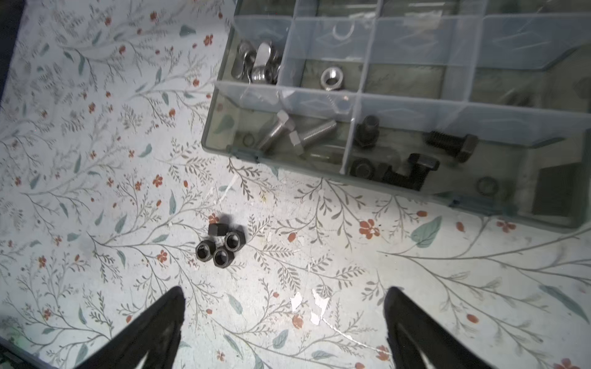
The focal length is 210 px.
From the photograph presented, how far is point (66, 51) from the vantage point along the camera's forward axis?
39.2cm

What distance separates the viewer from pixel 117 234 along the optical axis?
0.985 ft

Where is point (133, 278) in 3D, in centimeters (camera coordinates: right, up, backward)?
(-20.6, -12.6, -28.2)

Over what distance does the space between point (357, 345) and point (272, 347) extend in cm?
8.7

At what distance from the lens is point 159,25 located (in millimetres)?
329

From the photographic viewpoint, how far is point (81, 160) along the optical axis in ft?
1.121

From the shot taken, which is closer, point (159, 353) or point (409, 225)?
point (159, 353)

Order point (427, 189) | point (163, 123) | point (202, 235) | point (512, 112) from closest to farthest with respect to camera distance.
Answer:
point (512, 112) → point (427, 189) → point (202, 235) → point (163, 123)

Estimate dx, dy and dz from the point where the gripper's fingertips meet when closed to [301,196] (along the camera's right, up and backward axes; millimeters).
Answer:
(20, 33, -136)

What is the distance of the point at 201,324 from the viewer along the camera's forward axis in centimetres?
24.5

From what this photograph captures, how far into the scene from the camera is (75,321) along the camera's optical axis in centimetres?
30.3

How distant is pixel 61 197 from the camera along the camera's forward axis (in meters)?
0.346

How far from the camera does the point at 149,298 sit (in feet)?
0.889

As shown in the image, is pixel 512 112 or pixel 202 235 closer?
pixel 512 112

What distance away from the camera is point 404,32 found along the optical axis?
176 mm

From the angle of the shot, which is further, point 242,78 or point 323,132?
point 242,78

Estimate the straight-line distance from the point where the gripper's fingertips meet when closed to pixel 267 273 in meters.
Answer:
0.145

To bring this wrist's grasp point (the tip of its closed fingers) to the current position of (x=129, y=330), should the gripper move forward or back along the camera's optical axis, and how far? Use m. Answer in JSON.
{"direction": "back", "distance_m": 0.029}

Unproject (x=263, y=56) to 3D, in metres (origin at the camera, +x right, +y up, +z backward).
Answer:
(-0.022, 0.117, -0.212)

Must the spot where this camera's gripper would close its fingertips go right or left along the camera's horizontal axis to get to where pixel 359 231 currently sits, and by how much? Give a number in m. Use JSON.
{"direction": "right", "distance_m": 0.077}

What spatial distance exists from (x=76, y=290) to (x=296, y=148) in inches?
15.12

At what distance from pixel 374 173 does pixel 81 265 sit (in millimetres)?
427

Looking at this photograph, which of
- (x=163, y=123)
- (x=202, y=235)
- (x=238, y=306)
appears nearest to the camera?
(x=238, y=306)

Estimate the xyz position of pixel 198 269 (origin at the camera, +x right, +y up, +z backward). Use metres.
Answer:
(-0.107, -0.104, -0.256)

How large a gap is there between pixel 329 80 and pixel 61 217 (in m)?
0.459

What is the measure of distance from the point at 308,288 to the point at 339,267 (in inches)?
1.49

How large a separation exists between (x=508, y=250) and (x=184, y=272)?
1.078 feet
